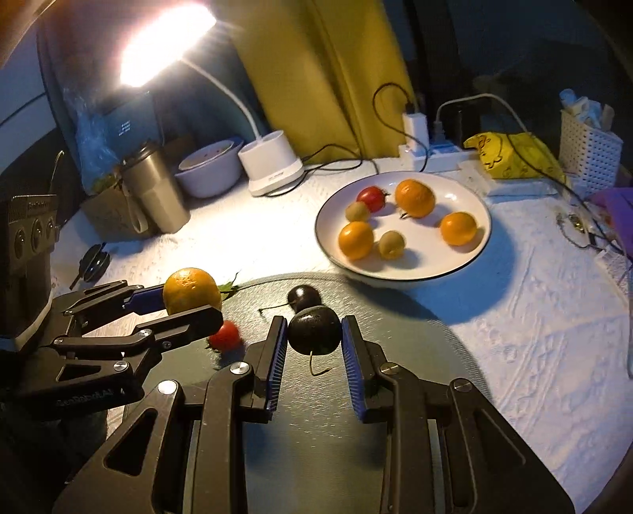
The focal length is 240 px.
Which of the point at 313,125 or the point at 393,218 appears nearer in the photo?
the point at 393,218

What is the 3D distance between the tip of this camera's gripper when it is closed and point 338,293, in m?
0.082

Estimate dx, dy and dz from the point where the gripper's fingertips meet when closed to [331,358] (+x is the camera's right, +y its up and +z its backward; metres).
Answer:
(0.012, -0.036, -0.038)

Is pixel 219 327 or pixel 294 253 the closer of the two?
pixel 219 327

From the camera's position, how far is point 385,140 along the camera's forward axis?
0.368 m

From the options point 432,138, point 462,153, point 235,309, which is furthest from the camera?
point 432,138

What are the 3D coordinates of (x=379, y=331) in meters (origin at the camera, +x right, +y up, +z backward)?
(0.049, -0.054, -0.172)

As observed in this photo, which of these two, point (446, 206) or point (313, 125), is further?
point (313, 125)

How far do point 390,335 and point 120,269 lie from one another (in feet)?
1.520

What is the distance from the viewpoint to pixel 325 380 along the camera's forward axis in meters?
0.155

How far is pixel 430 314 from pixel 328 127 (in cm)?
34.9

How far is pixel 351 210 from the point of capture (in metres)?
0.252

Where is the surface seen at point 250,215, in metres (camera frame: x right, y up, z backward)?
(-0.095, 0.065, -0.355)

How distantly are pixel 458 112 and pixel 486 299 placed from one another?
0.908 ft

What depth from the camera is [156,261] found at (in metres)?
0.337

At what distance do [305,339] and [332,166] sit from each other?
0.367 meters

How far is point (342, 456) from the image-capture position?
113 mm

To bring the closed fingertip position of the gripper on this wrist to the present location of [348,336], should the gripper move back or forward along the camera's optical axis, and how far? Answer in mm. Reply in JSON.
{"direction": "back", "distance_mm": 29}

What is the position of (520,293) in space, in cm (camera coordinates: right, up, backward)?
(17.7, -2.9, -15.1)

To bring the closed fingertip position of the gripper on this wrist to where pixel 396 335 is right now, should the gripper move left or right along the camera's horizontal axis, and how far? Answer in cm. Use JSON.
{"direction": "right", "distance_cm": 5.9}

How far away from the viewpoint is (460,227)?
186mm

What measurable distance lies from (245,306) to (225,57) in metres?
0.410

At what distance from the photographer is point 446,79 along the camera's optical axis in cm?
28.8

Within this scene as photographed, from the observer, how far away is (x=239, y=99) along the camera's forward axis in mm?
323

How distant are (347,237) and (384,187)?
0.373ft

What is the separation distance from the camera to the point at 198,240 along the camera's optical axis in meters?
0.341

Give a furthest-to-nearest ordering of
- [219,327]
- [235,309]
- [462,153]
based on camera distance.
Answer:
[462,153] > [235,309] > [219,327]
